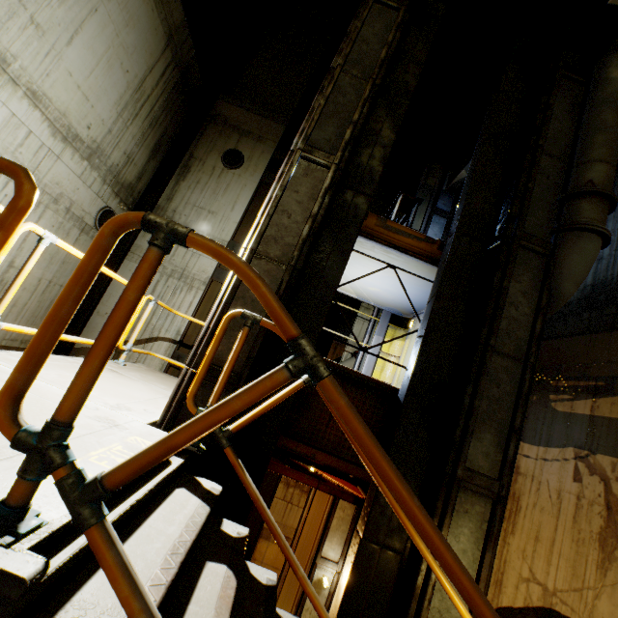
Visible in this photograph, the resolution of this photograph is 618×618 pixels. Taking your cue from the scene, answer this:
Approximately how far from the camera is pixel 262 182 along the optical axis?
36.8ft

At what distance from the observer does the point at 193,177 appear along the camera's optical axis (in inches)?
437

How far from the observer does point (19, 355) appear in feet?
11.5

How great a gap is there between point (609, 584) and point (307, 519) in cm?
485

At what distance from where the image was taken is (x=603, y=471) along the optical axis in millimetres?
4449

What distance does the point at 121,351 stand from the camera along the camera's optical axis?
963 centimetres

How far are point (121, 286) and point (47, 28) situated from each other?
6.31 metres

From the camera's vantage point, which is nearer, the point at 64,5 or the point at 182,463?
the point at 182,463

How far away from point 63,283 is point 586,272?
11604 millimetres

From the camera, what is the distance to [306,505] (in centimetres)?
659

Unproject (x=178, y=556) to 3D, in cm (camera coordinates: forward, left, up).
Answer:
(173, 73, -139)

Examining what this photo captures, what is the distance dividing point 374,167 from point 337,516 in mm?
7012

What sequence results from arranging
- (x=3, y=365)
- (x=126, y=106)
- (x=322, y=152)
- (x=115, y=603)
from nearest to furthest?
(x=115, y=603) → (x=3, y=365) → (x=322, y=152) → (x=126, y=106)

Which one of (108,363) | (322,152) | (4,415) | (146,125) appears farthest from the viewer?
(146,125)

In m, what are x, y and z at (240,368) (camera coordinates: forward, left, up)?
(3.40, 0.75, -0.65)

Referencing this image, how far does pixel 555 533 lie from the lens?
15.6 ft

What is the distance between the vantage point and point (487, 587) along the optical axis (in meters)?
3.15

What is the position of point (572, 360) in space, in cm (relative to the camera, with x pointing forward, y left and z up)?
(564, -481, -94)

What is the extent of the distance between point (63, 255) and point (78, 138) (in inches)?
120

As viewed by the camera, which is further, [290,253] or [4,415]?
[290,253]

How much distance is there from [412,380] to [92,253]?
3525mm

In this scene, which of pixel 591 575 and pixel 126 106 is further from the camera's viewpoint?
pixel 126 106

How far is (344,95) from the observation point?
4.30 meters
